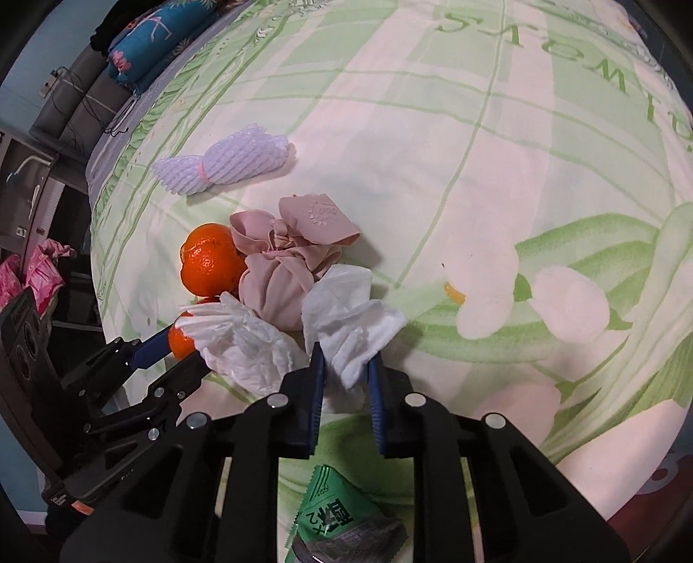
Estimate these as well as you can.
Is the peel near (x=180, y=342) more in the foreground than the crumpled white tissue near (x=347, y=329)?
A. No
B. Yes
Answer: A
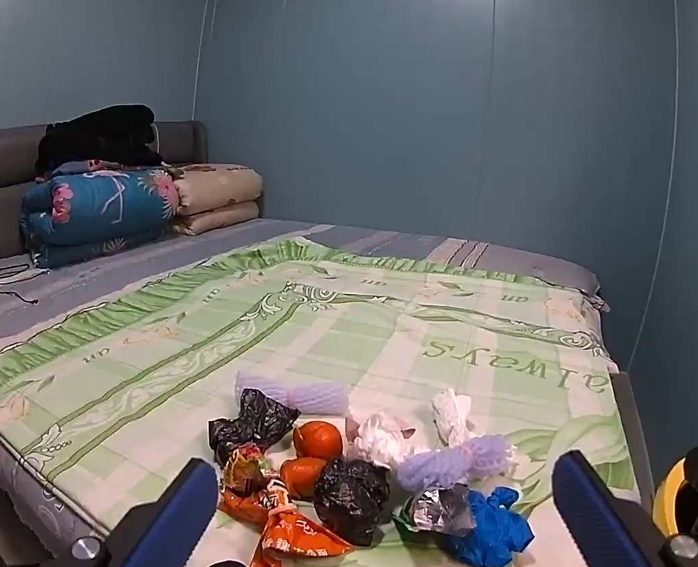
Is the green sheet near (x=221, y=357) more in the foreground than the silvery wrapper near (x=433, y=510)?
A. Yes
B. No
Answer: B
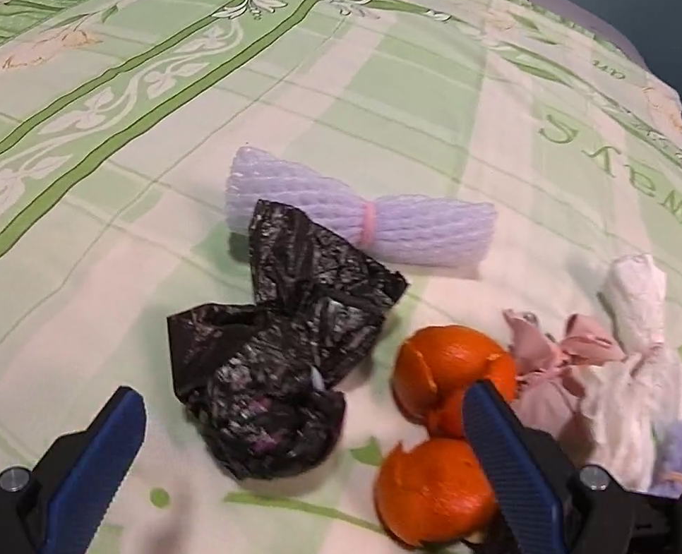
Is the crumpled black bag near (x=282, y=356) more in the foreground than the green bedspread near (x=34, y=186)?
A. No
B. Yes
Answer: B
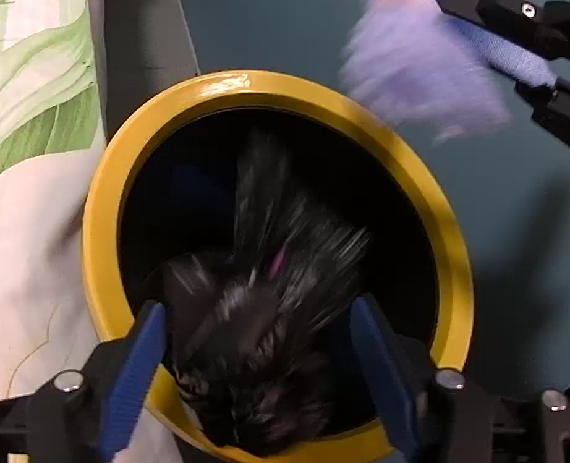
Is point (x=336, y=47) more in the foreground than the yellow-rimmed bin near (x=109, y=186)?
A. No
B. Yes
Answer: A
